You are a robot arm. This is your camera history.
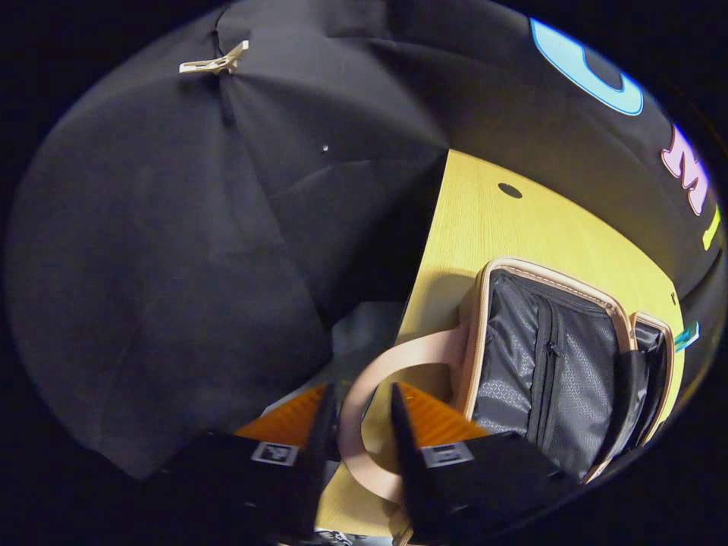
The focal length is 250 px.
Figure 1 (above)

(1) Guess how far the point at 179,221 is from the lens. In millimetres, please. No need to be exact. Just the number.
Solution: 258
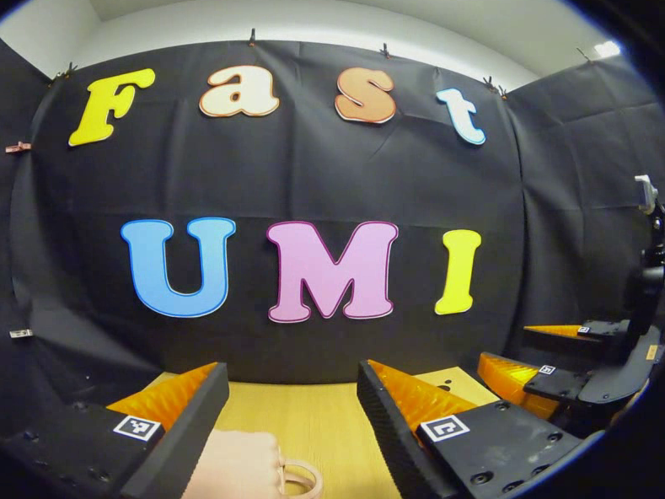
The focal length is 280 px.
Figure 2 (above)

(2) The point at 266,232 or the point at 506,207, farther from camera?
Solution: point at 506,207
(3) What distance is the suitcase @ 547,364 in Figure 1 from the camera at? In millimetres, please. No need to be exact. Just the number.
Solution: 141
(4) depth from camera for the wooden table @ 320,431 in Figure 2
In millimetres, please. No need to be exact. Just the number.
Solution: 584
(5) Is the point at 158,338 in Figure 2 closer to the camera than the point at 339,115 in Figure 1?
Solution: No
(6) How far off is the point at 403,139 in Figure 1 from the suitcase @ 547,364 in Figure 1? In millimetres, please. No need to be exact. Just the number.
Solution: 520
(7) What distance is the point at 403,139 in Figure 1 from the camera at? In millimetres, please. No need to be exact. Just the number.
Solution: 449
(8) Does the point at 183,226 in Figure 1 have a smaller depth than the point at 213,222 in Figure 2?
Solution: Yes
